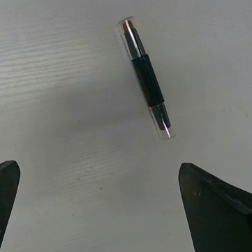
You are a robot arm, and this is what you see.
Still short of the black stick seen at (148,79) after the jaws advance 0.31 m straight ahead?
Nope
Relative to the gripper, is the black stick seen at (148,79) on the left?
Nope
